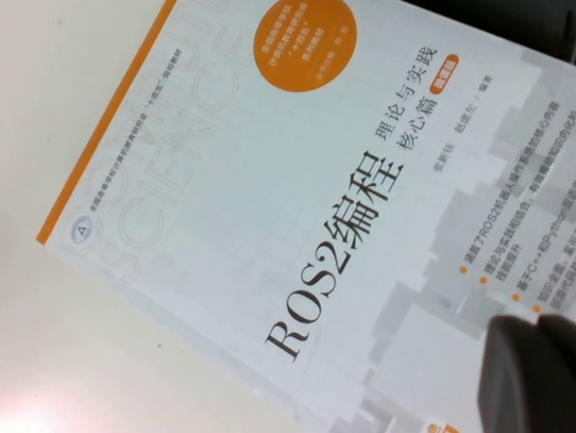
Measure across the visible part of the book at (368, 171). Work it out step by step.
True size ≈ 20.3 cm
Opposite edges: (279, 406), (429, 13)
Size in the image = √((429 − 279)² + (406 − 13)²) = 421 px
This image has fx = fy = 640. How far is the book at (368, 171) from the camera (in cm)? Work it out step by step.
Depth = focal length × true size ÷ size in the image = 640 × 20.3 ÷ 421 = 30.9 cm
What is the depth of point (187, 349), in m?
0.367
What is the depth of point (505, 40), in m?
0.299
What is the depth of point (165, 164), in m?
0.346
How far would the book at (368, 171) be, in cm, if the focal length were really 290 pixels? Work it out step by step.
Depth = focal length × true size ÷ size in the image = 290 × 20.3 ÷ 421 = 14.0 cm
